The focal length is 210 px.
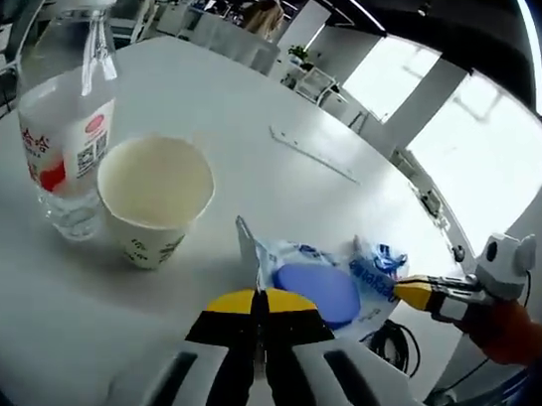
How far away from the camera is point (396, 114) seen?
8.541 feet

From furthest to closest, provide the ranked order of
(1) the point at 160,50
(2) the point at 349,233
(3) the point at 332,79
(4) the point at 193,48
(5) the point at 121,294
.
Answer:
(3) the point at 332,79 → (4) the point at 193,48 → (1) the point at 160,50 → (2) the point at 349,233 → (5) the point at 121,294

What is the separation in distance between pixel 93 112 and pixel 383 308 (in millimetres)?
276

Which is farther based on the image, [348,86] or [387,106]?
[348,86]

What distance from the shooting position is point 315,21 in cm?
376.7

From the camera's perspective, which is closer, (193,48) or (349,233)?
(349,233)

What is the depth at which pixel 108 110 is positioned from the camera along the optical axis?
7.3 cm

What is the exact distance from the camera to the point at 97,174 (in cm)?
7.6

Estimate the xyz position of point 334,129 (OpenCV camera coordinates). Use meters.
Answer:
(0.262, -0.298, 0.796)

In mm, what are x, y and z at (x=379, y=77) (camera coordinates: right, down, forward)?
(2050, -2301, 3024)

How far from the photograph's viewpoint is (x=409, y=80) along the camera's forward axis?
95.97 inches

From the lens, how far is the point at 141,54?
0.360 m

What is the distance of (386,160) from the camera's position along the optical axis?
3.918 ft

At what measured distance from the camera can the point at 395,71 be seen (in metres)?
2.698

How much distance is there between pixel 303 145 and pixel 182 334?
43.6 cm

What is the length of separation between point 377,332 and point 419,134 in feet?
9.841

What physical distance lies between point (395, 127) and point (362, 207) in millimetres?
2946
